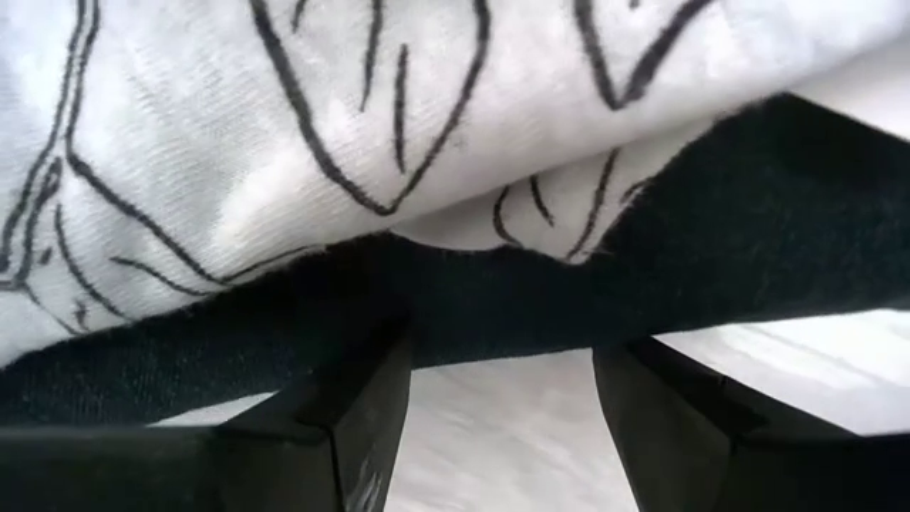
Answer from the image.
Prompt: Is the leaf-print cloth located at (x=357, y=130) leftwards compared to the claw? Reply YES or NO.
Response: YES.

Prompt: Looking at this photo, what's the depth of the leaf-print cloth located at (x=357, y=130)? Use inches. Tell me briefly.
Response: The camera is 2.5 in from the leaf-print cloth located at (x=357, y=130).

